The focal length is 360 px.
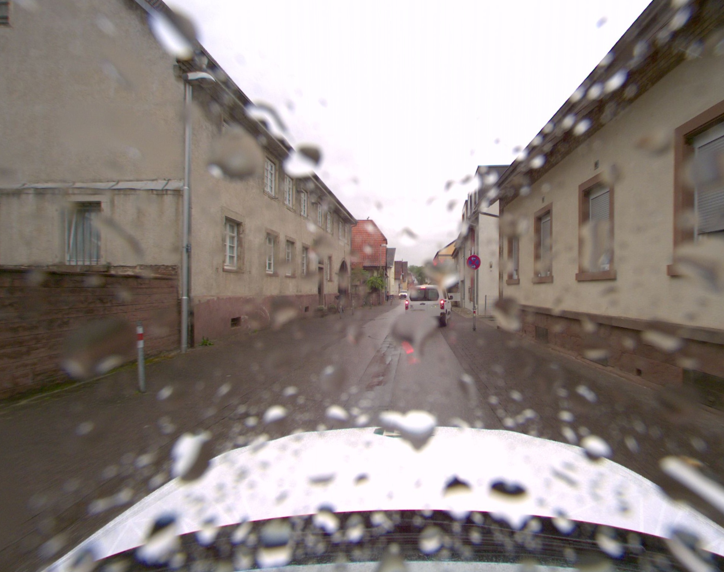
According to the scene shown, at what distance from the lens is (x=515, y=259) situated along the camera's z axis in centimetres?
1273

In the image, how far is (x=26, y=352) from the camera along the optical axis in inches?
210

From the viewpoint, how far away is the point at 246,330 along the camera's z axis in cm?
1212

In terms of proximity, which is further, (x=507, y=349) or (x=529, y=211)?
(x=529, y=211)

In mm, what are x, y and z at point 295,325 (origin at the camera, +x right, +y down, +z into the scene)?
(-2730, 1626, 15585)

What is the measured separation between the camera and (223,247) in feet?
35.4

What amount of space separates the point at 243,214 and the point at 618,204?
10294 mm

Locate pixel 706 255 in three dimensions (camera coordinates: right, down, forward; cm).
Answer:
(454, -39, 436)

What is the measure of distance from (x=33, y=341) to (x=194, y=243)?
4.53 meters

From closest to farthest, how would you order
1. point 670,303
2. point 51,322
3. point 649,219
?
point 670,303 → point 649,219 → point 51,322

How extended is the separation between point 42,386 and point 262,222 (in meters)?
8.75

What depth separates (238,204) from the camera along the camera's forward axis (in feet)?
38.5

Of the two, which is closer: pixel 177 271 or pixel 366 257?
pixel 177 271

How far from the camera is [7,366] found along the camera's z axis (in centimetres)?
506

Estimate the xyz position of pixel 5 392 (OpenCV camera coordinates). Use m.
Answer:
(-4.42, 1.31, 5.02)

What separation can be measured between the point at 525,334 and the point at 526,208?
154 inches

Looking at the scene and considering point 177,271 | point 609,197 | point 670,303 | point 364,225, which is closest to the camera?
point 670,303

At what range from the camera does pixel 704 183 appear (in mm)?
4364

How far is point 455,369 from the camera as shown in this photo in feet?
22.7

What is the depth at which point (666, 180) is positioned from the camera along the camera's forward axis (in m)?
4.91

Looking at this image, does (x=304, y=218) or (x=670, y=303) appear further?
(x=304, y=218)

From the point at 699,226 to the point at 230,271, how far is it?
10.8 meters

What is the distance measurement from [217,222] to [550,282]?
9165 mm
